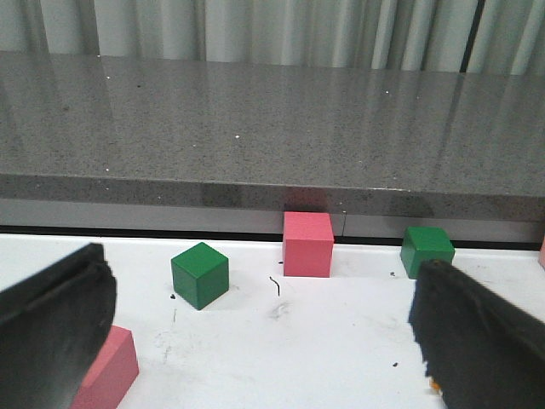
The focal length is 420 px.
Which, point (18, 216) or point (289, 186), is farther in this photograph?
point (18, 216)

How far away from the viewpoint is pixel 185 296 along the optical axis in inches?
19.26

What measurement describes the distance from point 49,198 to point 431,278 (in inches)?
22.86

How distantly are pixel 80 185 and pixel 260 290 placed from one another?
0.274m

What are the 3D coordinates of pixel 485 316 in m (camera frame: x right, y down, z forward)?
(0.038, 0.023, 0.075)

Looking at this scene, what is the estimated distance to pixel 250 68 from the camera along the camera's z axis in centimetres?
105.0

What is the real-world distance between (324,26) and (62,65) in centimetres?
64.8

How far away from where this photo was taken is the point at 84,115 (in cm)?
73.1

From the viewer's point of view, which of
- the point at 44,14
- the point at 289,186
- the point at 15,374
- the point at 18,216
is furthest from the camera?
the point at 44,14

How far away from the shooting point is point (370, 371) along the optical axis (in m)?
0.422

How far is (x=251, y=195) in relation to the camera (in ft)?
1.832

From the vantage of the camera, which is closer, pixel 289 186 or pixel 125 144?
pixel 289 186

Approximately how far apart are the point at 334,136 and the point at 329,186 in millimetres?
167

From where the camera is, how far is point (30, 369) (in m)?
0.071

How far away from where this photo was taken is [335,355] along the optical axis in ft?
1.436

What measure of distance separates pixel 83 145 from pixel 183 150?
148mm

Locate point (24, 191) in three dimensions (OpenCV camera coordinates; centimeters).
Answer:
(-33.1, 0.8, 56.0)

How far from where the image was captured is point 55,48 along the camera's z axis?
1102 mm

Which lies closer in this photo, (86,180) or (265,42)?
(86,180)

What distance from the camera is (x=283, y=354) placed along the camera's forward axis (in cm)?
43.6

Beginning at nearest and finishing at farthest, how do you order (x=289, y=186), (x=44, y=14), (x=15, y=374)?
(x=15, y=374), (x=289, y=186), (x=44, y=14)

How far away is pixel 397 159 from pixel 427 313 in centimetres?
55.8

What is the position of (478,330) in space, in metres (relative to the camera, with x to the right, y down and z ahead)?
(0.038, 0.027, 0.078)
